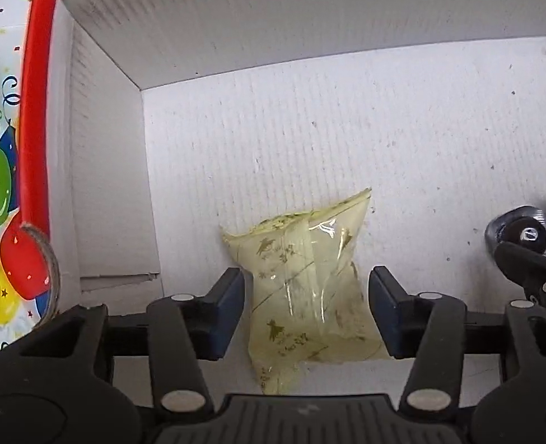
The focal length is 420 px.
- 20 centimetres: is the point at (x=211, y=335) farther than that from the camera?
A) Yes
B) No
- B) No
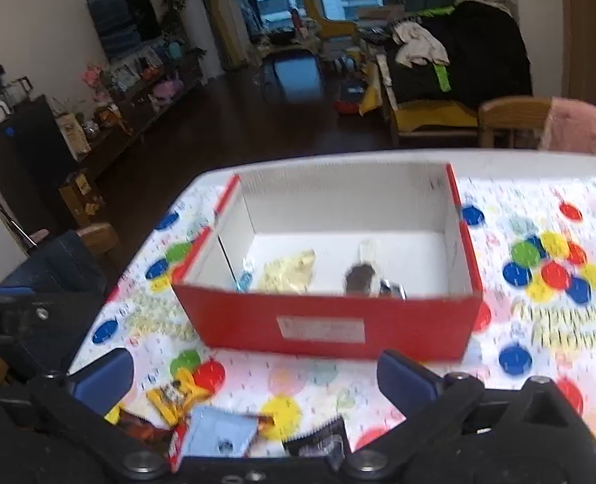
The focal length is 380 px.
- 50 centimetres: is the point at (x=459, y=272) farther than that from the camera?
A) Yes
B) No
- B) No
